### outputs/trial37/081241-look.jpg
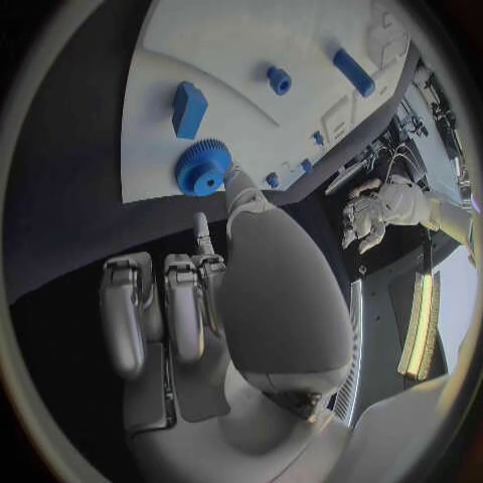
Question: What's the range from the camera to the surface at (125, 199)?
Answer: Approximately 105 mm.

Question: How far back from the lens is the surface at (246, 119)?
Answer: Approximately 108 mm.

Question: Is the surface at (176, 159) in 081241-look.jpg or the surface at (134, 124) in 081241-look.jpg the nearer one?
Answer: The surface at (134, 124) in 081241-look.jpg.

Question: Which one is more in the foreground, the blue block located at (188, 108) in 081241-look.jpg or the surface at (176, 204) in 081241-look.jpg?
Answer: The blue block located at (188, 108) in 081241-look.jpg.

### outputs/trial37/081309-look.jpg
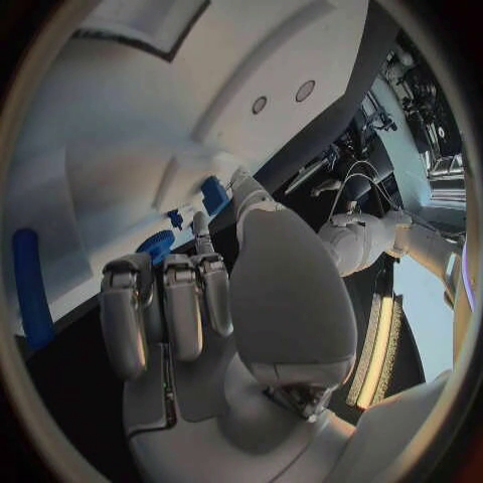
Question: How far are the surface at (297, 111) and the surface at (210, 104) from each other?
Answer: Approximately 101 mm.

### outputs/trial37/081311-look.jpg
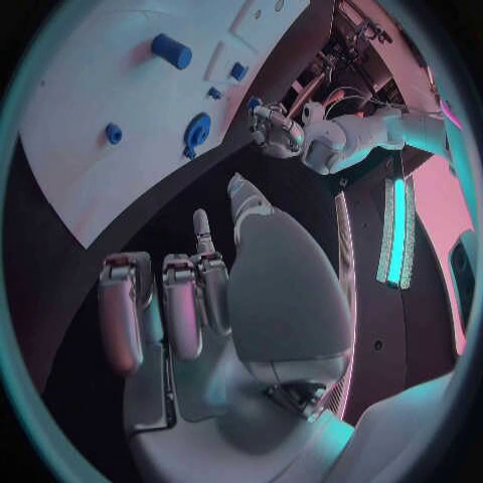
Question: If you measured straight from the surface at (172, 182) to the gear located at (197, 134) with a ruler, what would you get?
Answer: Approximately 136 mm.

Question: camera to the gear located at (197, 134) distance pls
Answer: Approximately 210 mm.

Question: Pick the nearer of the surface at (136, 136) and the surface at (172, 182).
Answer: The surface at (136, 136).

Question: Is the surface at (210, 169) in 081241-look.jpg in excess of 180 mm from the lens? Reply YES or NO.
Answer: NO.

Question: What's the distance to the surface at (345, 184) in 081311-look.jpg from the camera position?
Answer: Approximately 2032 mm.

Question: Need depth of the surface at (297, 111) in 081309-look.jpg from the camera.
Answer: Approximately 109 mm.

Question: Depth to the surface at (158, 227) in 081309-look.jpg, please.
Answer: Approximately 151 mm.

